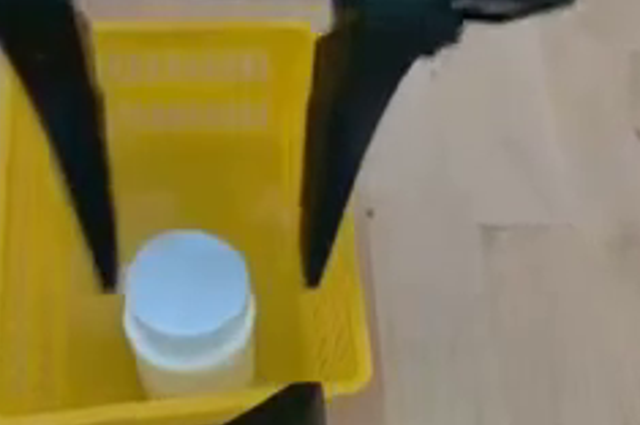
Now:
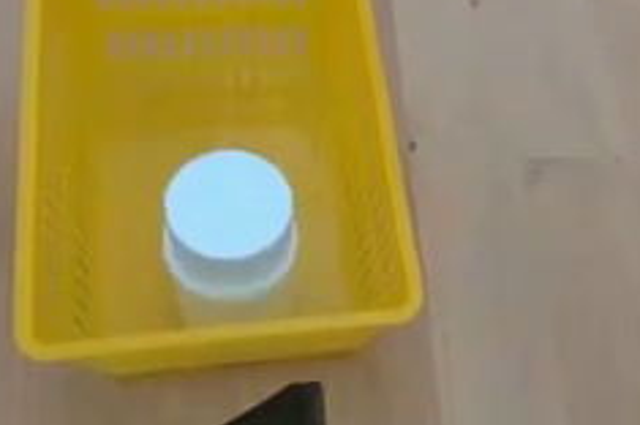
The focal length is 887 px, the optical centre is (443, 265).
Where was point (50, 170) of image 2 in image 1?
[17, 245]
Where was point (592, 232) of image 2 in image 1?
[543, 299]
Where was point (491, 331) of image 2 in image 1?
[444, 395]
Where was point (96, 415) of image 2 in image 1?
out of view
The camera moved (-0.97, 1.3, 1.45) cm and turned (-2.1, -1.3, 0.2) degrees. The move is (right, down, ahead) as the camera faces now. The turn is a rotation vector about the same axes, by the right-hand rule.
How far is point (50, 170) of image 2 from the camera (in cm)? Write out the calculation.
Match in image 1: (17, 245)
Lens distortion: small
Corrected for the turn = (17, 245) rotated by (2.1, 1.3, -0.2) degrees = (41, 214)
Parallax in y = 214 − 170 = 44 px
Pixels from centre = 214 − 265 = -51 px
Depth = (focal length × move down − pixels from centre × move ahead) / parallax = (887 × 1.3 − (-51) × 1.45) / 44 = (1153.1 − (-73.95)) / 44 = 1227.05 / 44 = 27.9 cm
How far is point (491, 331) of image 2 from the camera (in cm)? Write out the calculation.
Match in image 1: (444, 395)
Lens distortion: small
Corrected for the turn = (444, 395) rotated by (2.1, 1.3, -0.2) degrees = (464, 362)
Parallax in y = 362 − 331 = 31 px
Pixels from centre = 362 − 265 = 97 px
Depth = (focal length × move down − pixels from centre × move ahead) / parallax = (887 × 1.3 − 97 × 1.45) / 31 = (1153.1 − 140.65) / 31 = 1012.45 / 31 = 32.7 cm
